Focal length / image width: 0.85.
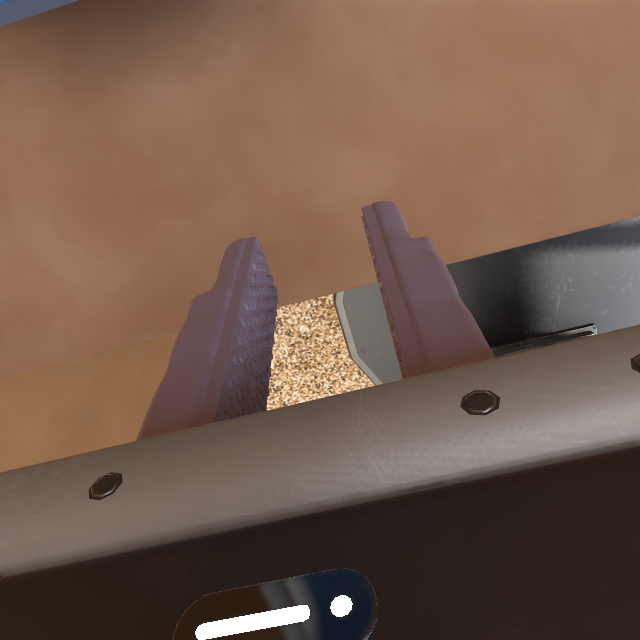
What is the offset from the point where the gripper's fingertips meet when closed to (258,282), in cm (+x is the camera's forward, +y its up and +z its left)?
(-1.9, -1.1, 1.8)

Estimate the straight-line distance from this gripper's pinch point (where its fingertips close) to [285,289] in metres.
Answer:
0.088

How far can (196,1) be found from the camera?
0.209m

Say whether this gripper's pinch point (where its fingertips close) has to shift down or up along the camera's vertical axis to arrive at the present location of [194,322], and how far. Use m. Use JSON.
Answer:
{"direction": "down", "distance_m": 0.023}

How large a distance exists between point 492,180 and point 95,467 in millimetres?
216

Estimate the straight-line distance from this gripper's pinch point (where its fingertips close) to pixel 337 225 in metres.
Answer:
0.074

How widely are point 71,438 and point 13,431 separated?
107 millimetres

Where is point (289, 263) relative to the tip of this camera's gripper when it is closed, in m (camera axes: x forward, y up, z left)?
(0.079, 0.005, 0.014)

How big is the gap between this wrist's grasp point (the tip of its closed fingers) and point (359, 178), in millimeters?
74

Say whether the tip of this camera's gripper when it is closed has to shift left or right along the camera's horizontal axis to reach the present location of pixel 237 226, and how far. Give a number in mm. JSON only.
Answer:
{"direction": "left", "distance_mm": 37}

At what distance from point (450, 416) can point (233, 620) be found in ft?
0.109

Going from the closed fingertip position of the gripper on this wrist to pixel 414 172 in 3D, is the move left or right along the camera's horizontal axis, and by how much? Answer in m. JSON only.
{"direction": "right", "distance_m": 0.042}

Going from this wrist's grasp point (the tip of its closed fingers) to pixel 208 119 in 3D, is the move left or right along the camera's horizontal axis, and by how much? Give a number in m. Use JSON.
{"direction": "left", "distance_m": 0.046}

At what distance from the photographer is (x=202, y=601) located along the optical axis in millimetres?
53

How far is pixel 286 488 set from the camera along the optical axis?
65 mm

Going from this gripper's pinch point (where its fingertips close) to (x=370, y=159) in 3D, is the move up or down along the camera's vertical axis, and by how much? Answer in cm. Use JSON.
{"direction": "up", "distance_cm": 4.8}

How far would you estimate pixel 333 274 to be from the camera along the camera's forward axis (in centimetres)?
26.7

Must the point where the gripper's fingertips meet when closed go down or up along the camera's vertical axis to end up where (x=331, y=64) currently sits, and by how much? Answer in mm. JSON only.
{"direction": "up", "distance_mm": 80}

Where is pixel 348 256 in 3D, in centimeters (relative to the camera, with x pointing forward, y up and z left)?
(26.2, 3.0, -1.4)

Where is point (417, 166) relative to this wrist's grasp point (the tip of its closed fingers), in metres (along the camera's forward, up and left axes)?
(0.057, 0.045, -0.043)
